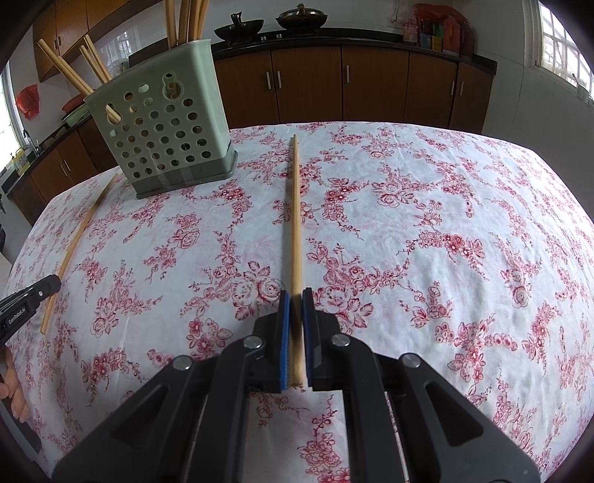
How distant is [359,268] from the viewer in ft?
0.459

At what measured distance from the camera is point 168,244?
167mm

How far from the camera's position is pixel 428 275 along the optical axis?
130 mm

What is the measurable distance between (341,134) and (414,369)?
27.2 centimetres

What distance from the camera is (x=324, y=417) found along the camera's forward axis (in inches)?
3.39

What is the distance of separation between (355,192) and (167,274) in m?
0.165

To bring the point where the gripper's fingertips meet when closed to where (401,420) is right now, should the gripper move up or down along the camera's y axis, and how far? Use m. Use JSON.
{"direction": "down", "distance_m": 0.021}

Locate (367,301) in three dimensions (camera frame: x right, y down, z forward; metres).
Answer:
(0.042, 0.034, 0.125)

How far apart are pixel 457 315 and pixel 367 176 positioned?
0.479 ft

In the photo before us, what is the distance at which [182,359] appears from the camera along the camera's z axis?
0.066 m

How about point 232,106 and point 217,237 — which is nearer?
point 217,237

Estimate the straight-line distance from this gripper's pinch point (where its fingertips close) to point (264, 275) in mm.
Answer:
30

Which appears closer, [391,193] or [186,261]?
[186,261]

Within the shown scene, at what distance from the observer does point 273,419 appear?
87 millimetres

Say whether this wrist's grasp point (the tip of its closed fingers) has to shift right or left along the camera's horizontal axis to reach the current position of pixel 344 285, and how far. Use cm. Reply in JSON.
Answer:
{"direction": "right", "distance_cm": 2.8}

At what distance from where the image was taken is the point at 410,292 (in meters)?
0.125

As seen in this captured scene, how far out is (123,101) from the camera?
0.130 meters

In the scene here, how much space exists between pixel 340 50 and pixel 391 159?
44.94 inches

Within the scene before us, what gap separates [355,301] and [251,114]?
1322 mm

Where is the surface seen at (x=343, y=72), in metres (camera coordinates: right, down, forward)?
(0.262, -0.931, 0.975)

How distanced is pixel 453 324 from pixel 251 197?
0.599 ft

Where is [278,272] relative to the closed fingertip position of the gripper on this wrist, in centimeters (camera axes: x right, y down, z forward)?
(-1.2, -1.8, 1.4)

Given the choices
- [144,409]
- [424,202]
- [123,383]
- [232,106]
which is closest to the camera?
[144,409]

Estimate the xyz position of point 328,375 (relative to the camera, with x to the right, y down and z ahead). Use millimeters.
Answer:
(11, 45, 67)

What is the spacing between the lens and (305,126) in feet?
0.938

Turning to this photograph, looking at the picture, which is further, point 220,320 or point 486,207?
point 486,207

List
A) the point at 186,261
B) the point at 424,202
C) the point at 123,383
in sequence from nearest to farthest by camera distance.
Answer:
the point at 123,383
the point at 186,261
the point at 424,202
